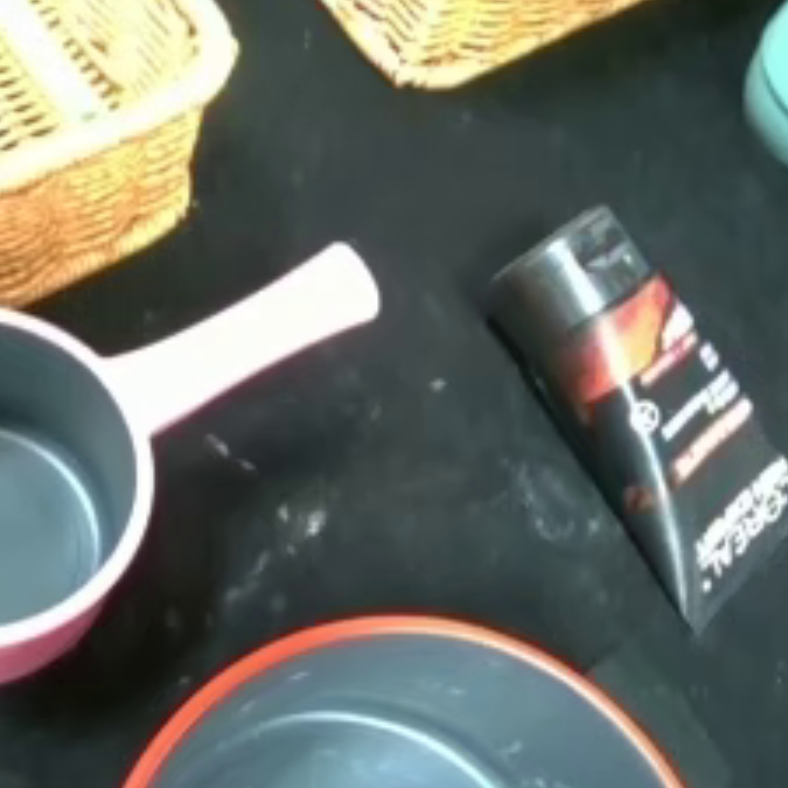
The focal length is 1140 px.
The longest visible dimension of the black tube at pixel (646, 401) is 5.0 inches.
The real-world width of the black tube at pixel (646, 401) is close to 2.1 inches.
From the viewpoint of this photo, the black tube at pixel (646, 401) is 13.7 inches away.
